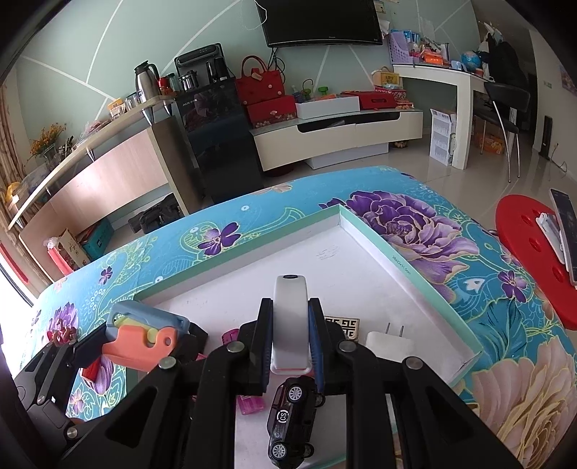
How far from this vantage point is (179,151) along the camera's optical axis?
3.504 ft

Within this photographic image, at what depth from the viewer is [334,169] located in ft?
4.501

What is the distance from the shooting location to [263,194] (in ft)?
1.216

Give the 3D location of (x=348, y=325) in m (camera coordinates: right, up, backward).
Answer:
(0.049, -0.063, -0.167)

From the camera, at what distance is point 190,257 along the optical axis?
0.299m

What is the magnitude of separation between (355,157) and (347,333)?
1488mm

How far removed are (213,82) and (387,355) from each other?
4.408ft

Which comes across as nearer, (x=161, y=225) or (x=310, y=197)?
(x=310, y=197)

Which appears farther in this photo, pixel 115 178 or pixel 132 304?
pixel 115 178

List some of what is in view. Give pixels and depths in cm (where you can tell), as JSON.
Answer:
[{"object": "black toy car", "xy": [292, 415], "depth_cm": 11.2}, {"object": "white curved band", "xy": [290, 318]}, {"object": "patterned tile", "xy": [343, 325]}, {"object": "tray", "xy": [393, 256], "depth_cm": 20.1}, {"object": "white plug", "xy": [382, 343], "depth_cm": 13.8}]

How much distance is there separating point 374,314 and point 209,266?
188 mm

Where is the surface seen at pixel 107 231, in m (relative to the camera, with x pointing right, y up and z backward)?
(-1.454, 0.133, -1.343)

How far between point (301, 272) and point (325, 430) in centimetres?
16.3

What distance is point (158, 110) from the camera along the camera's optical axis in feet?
3.586

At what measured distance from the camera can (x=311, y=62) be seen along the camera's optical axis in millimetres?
1159

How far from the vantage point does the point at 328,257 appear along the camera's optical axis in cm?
24.9

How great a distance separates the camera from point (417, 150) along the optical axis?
4.739 feet

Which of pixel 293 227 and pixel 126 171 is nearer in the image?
pixel 293 227
